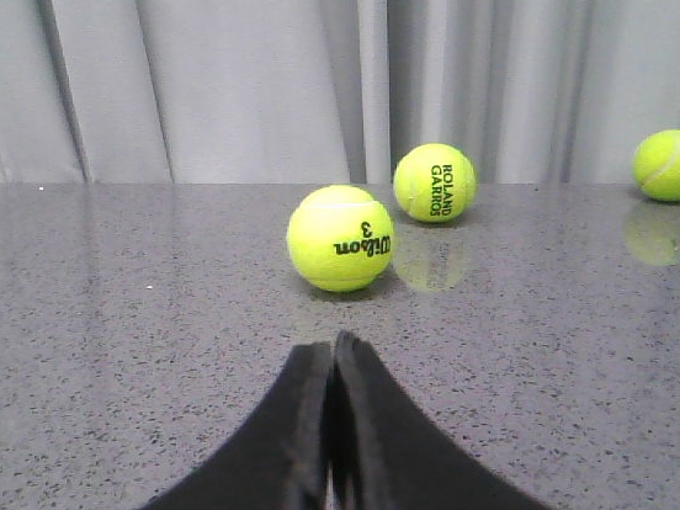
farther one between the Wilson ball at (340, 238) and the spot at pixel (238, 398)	the Wilson ball at (340, 238)
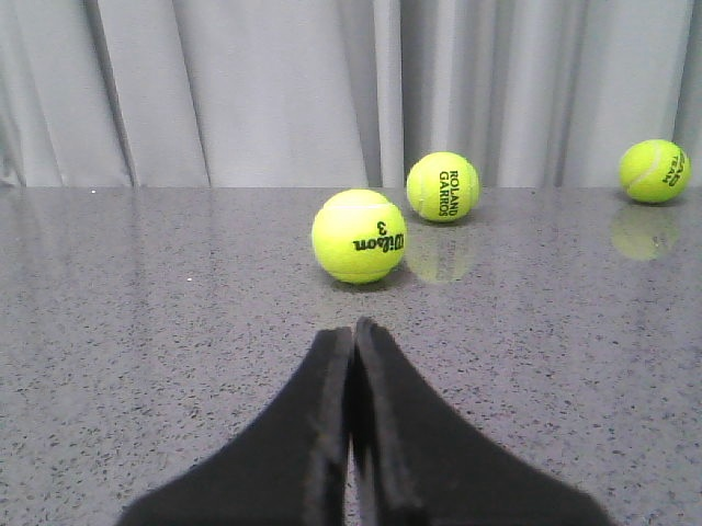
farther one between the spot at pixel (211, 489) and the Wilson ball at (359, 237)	the Wilson ball at (359, 237)
